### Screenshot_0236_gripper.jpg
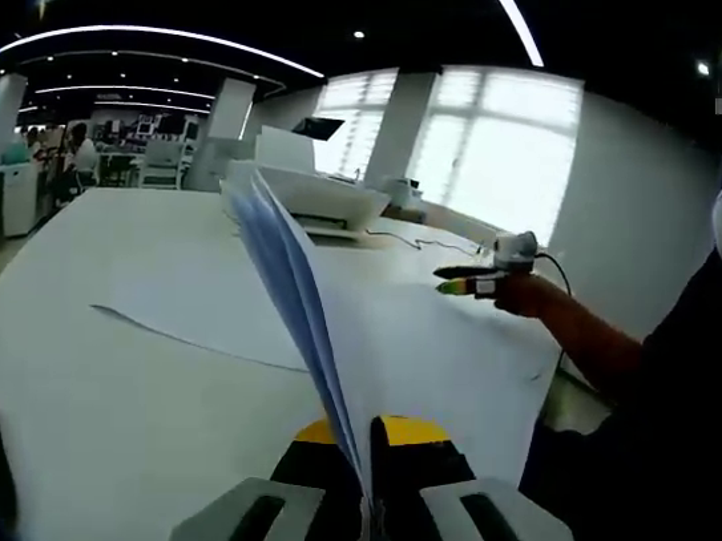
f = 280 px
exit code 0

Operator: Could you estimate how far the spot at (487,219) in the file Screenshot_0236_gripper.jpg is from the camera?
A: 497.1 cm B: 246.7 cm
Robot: B
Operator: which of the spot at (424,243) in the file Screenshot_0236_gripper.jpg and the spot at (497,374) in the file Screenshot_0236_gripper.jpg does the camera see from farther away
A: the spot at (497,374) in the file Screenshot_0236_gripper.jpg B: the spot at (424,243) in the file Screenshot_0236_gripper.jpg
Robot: B
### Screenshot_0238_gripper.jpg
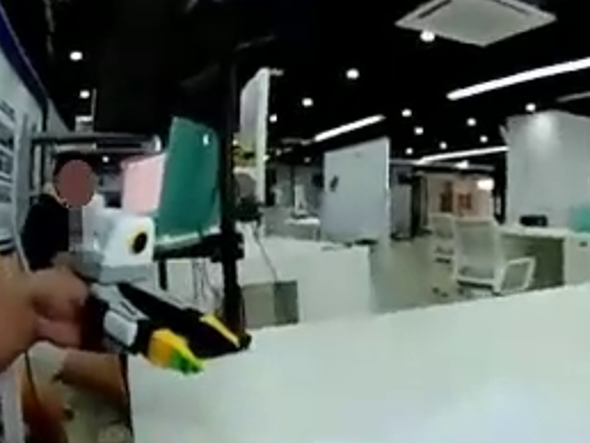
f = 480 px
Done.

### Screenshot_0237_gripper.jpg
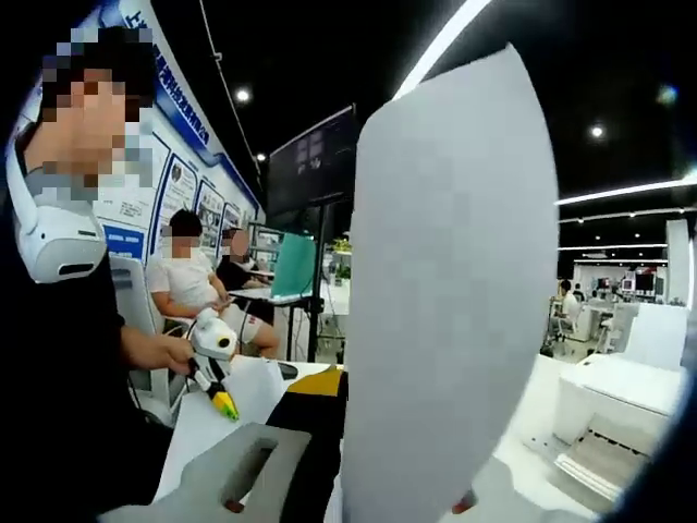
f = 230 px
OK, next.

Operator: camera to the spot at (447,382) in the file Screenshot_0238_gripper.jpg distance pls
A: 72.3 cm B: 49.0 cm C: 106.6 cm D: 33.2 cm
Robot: B
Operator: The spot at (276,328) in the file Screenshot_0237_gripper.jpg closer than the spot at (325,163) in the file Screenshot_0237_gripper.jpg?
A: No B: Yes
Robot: A
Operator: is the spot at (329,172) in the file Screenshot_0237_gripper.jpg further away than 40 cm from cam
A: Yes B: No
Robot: A
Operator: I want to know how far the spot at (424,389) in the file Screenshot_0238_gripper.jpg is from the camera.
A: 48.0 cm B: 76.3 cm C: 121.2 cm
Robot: A
